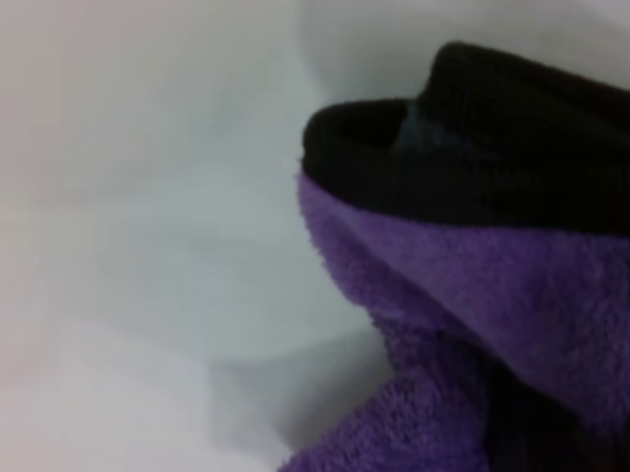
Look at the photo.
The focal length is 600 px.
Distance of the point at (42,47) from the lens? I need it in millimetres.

about 113 mm

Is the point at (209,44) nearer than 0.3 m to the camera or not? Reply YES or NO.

YES

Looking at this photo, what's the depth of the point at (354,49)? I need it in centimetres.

about 11.0 cm

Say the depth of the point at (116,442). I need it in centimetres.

about 13.2 cm

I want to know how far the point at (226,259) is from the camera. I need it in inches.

about 4.7 in

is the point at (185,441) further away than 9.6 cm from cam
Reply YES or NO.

YES

